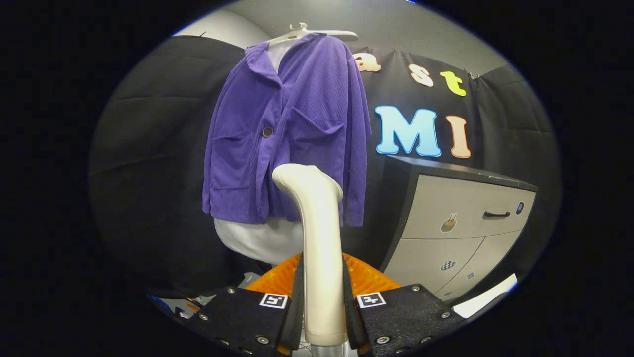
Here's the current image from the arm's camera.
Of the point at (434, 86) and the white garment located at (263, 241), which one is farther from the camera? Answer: the point at (434, 86)
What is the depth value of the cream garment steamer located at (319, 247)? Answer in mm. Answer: 114 mm
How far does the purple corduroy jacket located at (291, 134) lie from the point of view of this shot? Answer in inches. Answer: 10.6 in
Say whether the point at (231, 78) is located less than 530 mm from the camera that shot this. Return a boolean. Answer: true
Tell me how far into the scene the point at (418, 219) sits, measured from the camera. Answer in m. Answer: 0.277 m
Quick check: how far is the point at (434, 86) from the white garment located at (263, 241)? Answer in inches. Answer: 47.7 in
